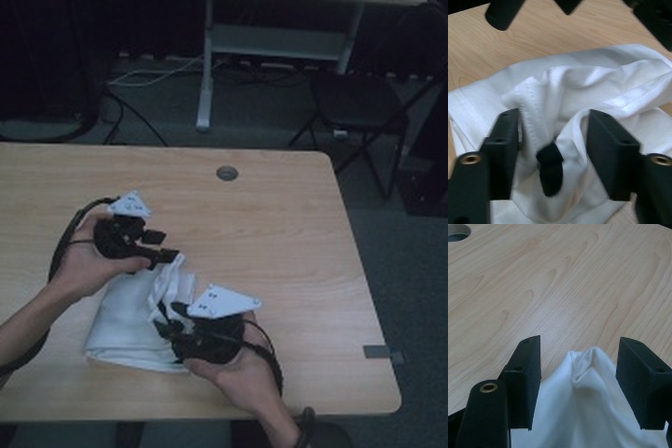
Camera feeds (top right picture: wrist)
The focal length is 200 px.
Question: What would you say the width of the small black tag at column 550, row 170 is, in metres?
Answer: 0.011 meters.

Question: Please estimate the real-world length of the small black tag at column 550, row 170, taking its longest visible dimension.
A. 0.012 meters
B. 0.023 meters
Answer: B. 0.023 meters

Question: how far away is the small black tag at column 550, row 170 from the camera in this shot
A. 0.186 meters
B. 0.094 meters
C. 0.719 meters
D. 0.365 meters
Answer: B. 0.094 meters

